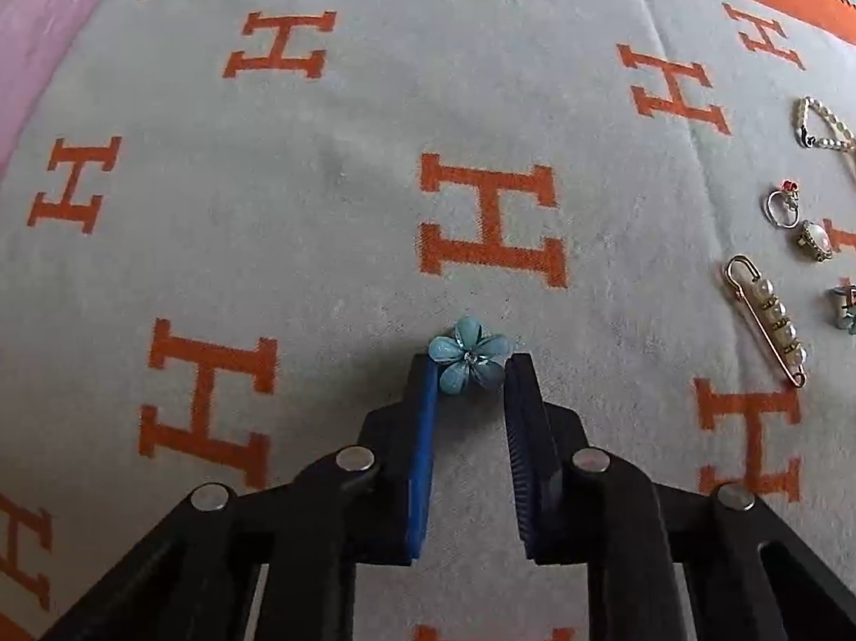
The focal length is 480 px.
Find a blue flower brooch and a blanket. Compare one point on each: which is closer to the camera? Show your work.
Blue flower brooch: at (468, 362), depth ≈ 12.5 cm
Blanket: at (328, 222), depth ≈ 14.7 cm
Comparison: 12.5 < 14.7
Closer: blue flower brooch
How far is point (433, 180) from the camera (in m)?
0.16
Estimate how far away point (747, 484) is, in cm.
11.9
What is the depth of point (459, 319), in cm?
13.4
